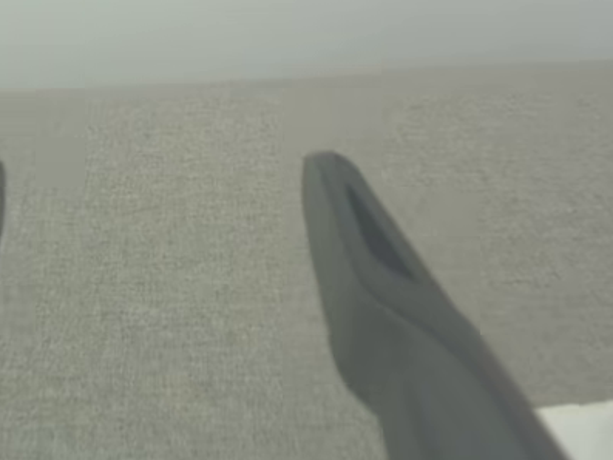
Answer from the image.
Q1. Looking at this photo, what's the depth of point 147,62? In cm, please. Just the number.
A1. 59.5

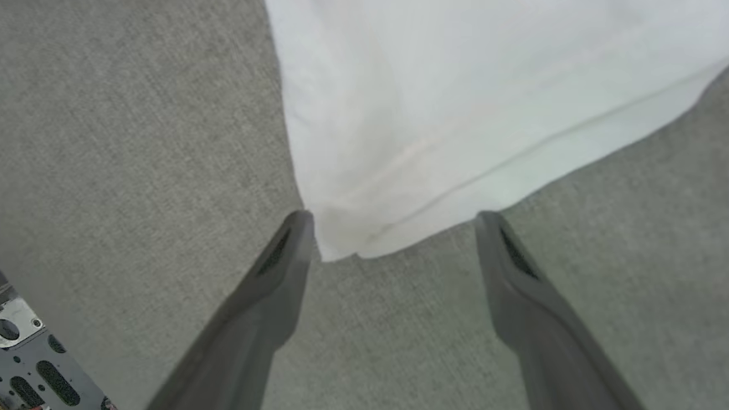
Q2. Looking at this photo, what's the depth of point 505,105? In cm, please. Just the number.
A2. 10.5

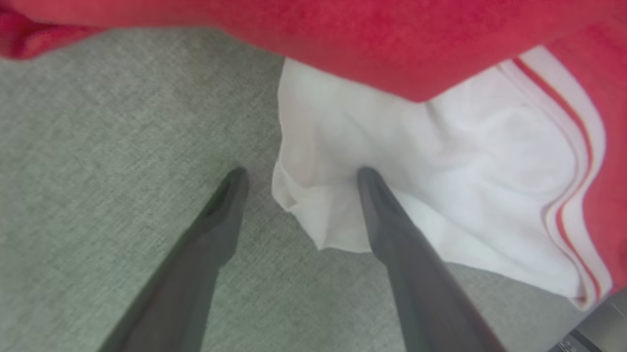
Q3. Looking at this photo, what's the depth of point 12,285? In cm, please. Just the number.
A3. 9.2

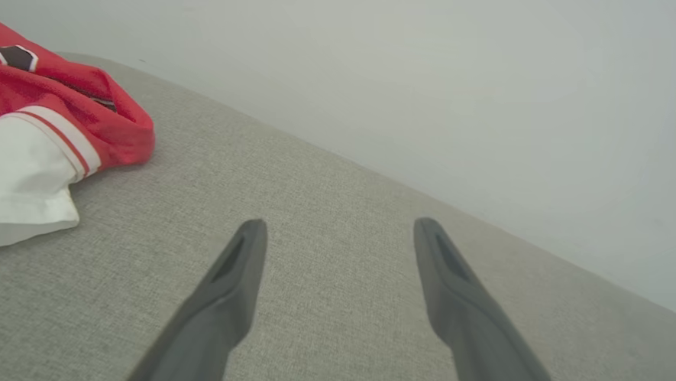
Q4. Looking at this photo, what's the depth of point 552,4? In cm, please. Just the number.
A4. 50.2

